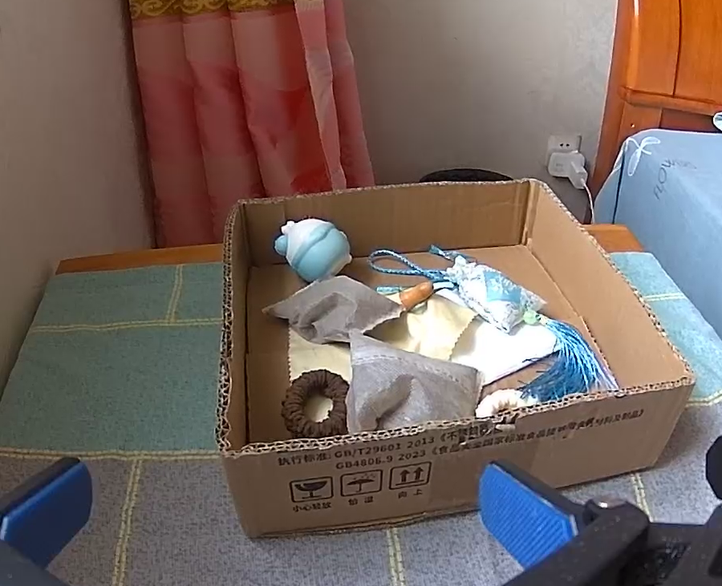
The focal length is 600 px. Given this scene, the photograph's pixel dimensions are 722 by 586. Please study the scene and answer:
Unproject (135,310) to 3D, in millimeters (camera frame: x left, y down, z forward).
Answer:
(178, 13, 451)

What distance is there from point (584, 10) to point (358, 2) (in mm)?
506

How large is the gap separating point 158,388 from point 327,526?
16.0 cm

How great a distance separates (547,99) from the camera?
50.82 inches

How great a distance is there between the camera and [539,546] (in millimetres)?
106

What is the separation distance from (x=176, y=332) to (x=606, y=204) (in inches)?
41.78

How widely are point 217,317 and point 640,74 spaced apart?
3.422ft

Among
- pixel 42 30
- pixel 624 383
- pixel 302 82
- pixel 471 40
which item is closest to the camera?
pixel 624 383

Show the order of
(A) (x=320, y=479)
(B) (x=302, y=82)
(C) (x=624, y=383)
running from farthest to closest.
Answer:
(B) (x=302, y=82)
(C) (x=624, y=383)
(A) (x=320, y=479)

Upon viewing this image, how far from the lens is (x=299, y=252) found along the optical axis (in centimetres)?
43.6

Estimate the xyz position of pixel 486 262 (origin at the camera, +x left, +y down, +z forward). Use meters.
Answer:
(-0.105, -0.026, 0.492)

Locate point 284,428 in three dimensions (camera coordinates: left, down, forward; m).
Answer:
(0.044, 0.078, 0.338)

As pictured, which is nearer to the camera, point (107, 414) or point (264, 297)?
point (107, 414)

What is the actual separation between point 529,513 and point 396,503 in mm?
195

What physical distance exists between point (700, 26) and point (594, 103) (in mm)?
341

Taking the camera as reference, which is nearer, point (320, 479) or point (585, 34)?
point (320, 479)

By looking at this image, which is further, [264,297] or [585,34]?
[585,34]

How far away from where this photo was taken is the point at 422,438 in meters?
0.266

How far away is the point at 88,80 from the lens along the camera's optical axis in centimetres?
61.1

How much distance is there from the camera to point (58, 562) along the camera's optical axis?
0.900 feet

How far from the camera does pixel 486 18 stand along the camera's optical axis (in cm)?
117.1

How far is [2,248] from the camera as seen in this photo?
0.408 metres

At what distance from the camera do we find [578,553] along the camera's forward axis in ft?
0.256
